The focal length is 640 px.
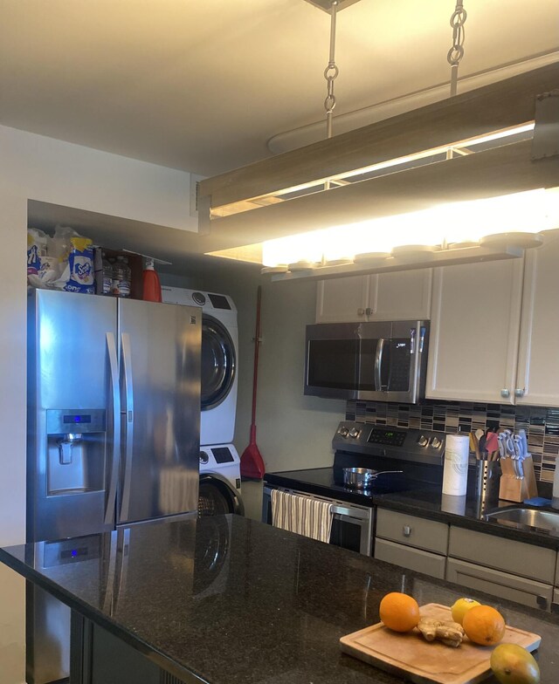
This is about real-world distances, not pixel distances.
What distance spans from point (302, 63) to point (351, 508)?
6.30ft

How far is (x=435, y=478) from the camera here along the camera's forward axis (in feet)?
10.8

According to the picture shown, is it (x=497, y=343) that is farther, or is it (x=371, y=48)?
(x=497, y=343)

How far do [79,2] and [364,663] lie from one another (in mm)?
1820

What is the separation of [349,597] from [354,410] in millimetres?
2208

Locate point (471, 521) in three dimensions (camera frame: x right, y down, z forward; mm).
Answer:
(756, 708, 2508)

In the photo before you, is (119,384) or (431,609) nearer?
(431,609)

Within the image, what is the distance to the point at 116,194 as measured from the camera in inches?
121

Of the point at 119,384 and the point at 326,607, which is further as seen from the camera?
the point at 119,384

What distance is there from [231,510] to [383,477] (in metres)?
1.16

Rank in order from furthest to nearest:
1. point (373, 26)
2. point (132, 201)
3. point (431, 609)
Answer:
point (132, 201), point (373, 26), point (431, 609)

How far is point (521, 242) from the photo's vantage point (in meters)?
1.17

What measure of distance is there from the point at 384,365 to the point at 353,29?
5.74ft

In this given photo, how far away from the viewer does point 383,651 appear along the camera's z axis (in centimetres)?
128

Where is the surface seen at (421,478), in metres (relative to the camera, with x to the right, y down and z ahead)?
(0.75, 0.72, 3.35)

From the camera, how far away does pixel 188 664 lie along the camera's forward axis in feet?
4.04

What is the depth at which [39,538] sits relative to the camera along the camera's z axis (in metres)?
2.83

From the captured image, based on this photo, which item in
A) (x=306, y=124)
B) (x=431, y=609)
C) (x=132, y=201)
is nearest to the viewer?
(x=431, y=609)

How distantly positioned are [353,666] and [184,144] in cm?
232

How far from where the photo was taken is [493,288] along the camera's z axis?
2.88 metres

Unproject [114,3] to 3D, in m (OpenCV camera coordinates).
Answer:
(-0.46, -0.94, 1.77)

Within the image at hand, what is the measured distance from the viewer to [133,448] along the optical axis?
10.3 feet

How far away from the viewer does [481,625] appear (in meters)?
1.27
